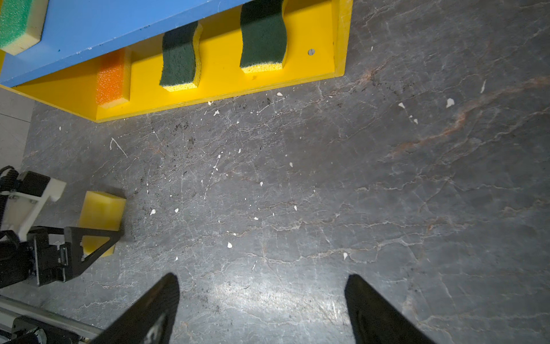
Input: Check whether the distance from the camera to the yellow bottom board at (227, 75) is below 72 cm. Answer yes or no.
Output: Yes.
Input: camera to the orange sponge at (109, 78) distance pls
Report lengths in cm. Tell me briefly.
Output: Estimated at 38.9 cm.
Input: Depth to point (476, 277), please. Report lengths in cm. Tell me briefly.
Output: About 19.4 cm from the camera.
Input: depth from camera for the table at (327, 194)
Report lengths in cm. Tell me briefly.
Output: Estimated at 25.2 cm.
